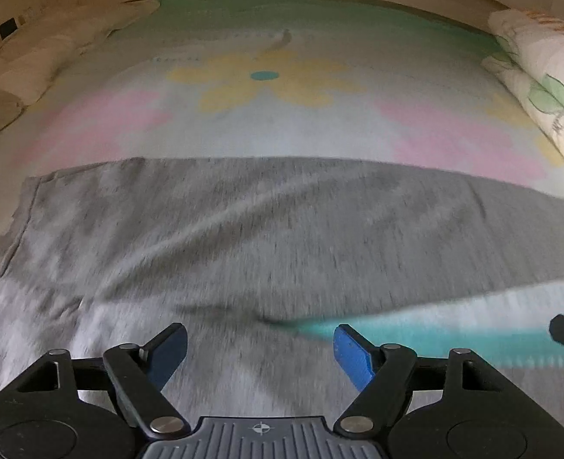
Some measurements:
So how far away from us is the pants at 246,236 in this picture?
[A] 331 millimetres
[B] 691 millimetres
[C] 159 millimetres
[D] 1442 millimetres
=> A
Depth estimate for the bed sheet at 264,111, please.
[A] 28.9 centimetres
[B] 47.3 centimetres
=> B
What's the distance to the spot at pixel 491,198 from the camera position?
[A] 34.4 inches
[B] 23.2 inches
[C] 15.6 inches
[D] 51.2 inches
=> C
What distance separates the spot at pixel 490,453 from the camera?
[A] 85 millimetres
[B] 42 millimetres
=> B
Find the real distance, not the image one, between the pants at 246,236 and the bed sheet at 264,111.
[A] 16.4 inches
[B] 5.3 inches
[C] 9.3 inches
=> C
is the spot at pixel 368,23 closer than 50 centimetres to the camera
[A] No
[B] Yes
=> A
